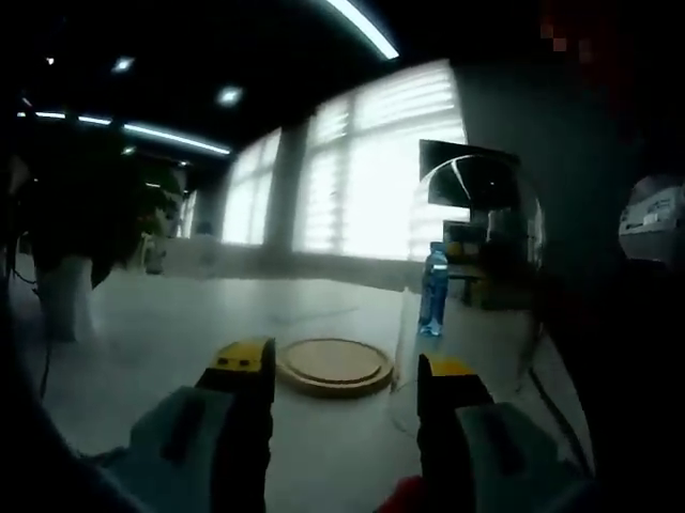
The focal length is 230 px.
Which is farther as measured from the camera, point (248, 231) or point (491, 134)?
point (248, 231)

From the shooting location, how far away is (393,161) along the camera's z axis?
1.75 metres

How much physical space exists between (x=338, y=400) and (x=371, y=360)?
0.324 feet

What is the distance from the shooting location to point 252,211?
3181 mm

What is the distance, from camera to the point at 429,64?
153.9cm

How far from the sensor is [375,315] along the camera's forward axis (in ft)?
2.10

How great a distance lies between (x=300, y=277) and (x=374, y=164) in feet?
4.43

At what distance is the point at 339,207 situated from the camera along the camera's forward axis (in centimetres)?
208.7

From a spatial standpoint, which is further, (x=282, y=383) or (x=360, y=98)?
(x=360, y=98)

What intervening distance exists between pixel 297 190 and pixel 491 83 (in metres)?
2.30

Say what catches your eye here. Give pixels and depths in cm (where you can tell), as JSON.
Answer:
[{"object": "clear glass cover", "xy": [476, 267]}, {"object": "white tabletop", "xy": [161, 321], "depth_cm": 33.2}, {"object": "potted plant", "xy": [75, 230]}, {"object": "bottle", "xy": [432, 291]}]

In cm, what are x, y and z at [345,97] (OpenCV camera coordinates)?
(-2.9, -173.7, 221.0)

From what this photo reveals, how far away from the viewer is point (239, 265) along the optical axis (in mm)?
3233

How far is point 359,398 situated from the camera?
0.23 meters

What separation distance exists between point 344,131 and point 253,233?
1900mm

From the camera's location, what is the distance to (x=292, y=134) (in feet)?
9.08

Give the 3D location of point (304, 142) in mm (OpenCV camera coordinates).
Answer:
(-534, -1306, 2565)

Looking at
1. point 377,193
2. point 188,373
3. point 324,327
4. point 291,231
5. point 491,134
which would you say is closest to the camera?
point 188,373
